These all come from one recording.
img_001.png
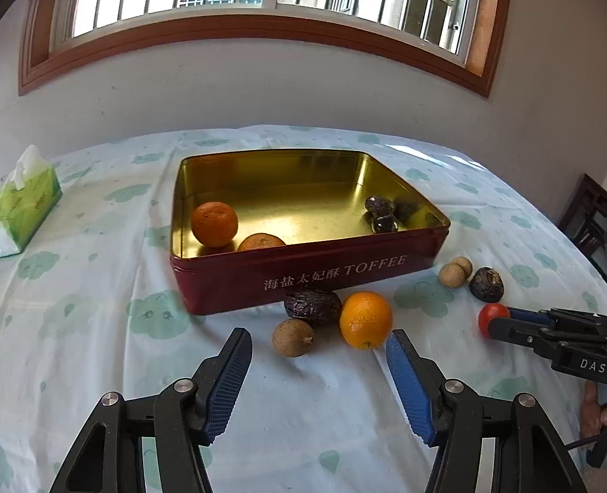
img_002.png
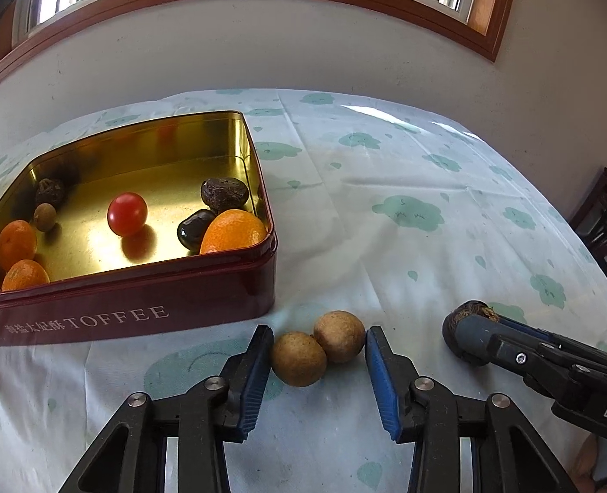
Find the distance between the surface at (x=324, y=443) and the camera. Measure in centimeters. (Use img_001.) 11.6
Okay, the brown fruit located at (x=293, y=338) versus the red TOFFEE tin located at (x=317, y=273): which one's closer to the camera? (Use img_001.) brown fruit
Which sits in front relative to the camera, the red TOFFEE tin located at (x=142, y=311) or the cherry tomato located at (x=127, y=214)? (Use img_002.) red TOFFEE tin
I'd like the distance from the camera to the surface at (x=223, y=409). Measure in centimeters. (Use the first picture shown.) 7.4
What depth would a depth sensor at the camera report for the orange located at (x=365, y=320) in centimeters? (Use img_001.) 15.3
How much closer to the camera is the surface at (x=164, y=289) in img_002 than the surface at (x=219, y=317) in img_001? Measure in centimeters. 7.8
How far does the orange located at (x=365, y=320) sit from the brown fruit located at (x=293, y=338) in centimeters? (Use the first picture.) 4.5
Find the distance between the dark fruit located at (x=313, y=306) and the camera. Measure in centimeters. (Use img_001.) 15.9
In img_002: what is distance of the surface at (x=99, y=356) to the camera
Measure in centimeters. 10.1
